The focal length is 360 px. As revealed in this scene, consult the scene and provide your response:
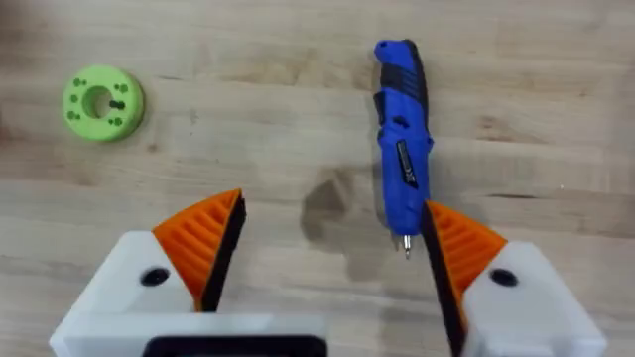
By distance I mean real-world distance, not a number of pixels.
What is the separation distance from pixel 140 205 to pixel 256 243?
0.473 feet

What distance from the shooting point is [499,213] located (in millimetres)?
387

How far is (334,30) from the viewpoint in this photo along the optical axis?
0.41 meters

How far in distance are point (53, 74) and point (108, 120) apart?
0.11 meters

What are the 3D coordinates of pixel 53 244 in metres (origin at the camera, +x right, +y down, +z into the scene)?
(-0.319, 0.084, 0.429)

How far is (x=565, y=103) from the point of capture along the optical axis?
386mm

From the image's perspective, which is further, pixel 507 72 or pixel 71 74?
pixel 71 74

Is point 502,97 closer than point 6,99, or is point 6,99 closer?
point 502,97

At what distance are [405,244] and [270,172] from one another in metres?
0.17

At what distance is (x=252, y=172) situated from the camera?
41.2cm

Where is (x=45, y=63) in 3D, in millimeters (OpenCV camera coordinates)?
(-337, -134, 440)

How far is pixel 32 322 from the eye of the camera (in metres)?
0.43

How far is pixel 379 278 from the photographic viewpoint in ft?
1.29

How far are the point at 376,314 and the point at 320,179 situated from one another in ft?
0.52

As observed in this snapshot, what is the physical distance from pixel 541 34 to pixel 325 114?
0.815ft

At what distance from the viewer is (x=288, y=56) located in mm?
415

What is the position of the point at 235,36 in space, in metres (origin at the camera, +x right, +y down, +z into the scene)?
(-0.100, -0.160, 0.422)

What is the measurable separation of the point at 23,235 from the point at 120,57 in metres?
0.24

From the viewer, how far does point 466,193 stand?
15.38 inches

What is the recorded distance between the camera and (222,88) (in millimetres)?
420

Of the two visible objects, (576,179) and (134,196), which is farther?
(134,196)
